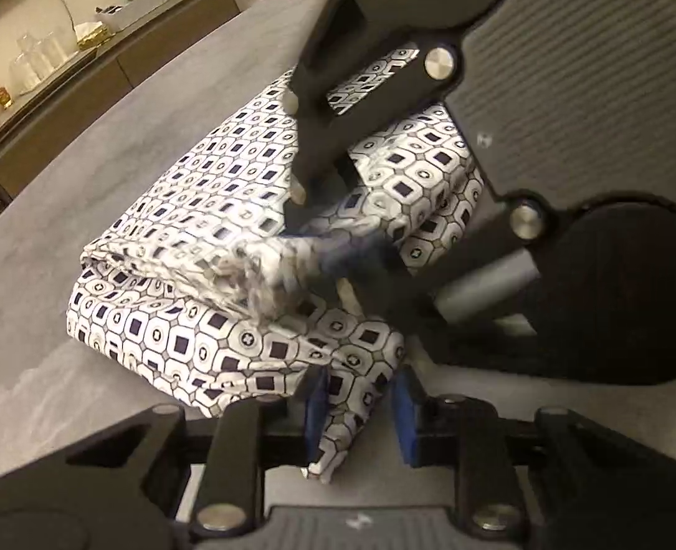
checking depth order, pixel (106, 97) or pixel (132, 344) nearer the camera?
pixel (132, 344)
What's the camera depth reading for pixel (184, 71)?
about 53 centimeters
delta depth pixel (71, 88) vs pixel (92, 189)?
about 86 centimeters
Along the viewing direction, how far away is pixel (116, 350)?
about 20 centimeters
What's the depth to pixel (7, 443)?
about 20 centimeters
